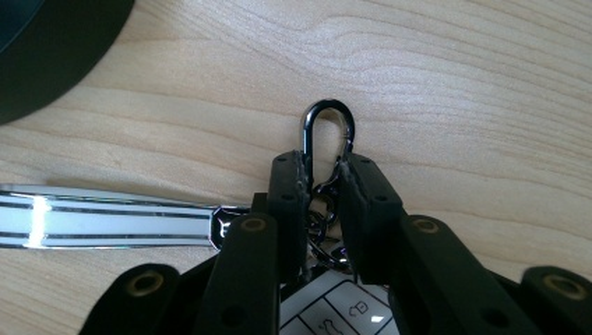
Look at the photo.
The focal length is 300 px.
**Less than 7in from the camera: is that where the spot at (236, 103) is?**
Yep.

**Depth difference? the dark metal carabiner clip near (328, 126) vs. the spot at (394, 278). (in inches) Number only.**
1.6

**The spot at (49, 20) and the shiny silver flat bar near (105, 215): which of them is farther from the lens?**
shiny silver flat bar near (105, 215)

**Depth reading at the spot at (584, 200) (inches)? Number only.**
4.6

